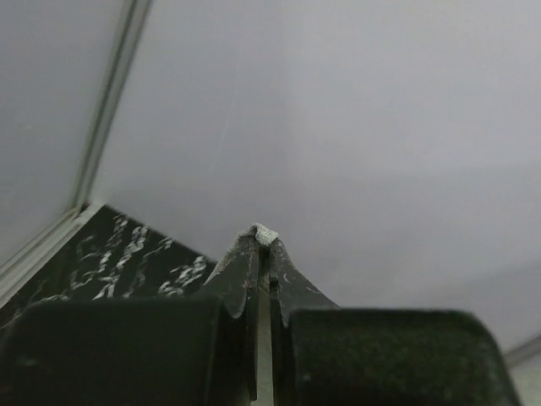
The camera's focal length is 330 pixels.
spatial distance the surface at (361, 123) to the surface at (450, 44)	18.4 cm
distance from camera to the surface at (24, 227)	61.3 cm
proximity winner the surface at (490, 15) vs the surface at (15, 241)	the surface at (490, 15)
the surface at (2, 293) depth	54.5 cm
